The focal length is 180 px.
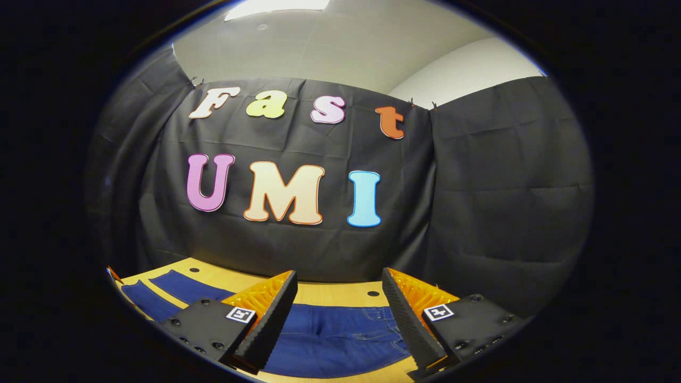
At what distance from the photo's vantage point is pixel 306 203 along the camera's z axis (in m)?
0.735

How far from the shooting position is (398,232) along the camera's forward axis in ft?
2.822

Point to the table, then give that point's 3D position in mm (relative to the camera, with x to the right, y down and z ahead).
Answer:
(319, 292), at (-95, 478, 617)

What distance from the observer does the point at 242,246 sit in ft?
2.138

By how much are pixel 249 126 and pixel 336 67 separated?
121.3cm

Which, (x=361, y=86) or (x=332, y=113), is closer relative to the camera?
(x=332, y=113)

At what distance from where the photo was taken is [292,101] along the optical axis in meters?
0.717

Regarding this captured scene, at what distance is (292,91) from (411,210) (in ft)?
3.255

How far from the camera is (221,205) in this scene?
2.083 feet

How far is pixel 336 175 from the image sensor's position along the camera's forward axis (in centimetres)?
77.4

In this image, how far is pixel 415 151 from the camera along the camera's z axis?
89.8 centimetres

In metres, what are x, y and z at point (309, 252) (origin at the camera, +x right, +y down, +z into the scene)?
(-0.143, 0.298, 0.724)

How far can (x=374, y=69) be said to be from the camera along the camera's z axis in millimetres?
1178

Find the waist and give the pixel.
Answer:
[395,329]

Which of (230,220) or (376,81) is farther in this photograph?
(376,81)

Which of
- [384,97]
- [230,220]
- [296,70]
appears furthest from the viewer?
[296,70]

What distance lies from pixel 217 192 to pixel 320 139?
1.866 ft

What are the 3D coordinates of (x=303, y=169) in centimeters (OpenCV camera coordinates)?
(-16.9, -13.2, 73.6)

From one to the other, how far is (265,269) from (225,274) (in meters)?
0.220
